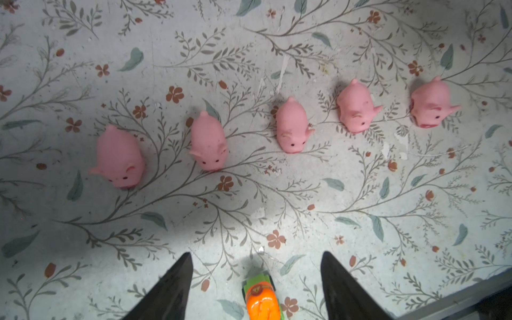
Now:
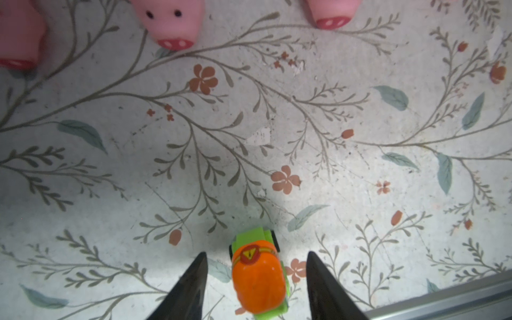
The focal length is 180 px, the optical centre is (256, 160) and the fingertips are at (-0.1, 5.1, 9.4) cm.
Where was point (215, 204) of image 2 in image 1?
[232, 259]
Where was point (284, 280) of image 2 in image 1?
[280, 313]
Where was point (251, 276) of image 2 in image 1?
[257, 304]
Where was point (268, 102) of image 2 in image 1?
[262, 192]
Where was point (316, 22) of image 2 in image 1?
[285, 149]
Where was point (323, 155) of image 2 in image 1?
[297, 221]
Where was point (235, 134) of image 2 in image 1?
[243, 212]
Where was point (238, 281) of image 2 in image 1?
[250, 309]
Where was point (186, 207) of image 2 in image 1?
[213, 262]
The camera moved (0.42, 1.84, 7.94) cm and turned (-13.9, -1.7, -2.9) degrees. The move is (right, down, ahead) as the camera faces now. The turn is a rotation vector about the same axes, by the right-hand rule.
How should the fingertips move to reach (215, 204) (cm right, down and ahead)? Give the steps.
Match in image 1: (232, 259)
Lens distortion: small
With the camera's turn undone = (232, 259) rotated by (13.9, 1.7, 2.9) degrees = (236, 207)
Disparity in x = 236 - 215 = 21 px
Pixels from centre = 236 - 256 = -20 px
Depth = (focal length * move right - pixels from centre * move ahead) / disparity = (180 * 0.42 - (-20) * 7.94) / 21 = (75.6 - (-158.8)) / 21 = 234.4 / 21 = 11.2 cm
Right of the camera = (x - centre x) * depth / focal length = (215 - 256) * 11.2 / 180 = -2.6 cm
Down from the camera = (y - centre y) * depth / focal length = (204 - 160) * 11.2 / 180 = 2.7 cm
From the fingertips = (right, down, depth) - fingertips = (-2.6, 2.7, 11.2) - (-0.1, 5.1, 9.4) = (-2.5, -2.4, 1.8) cm
Between the fingers? no
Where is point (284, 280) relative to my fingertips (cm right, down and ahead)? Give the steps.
Match in image 1: (280, 313)
Lens distortion: small, but non-square pixels can throw off triangulation
Depth ≈ 9.0 cm
Right of the camera ≈ 1.4 cm
Down from the camera ≈ 5.7 cm
From the fingertips = (right, down, depth) - fingertips = (1.4, 5.7, 9.0) - (-0.1, 5.1, 9.4) = (1.5, 0.6, -0.4) cm
Between the fingers? yes
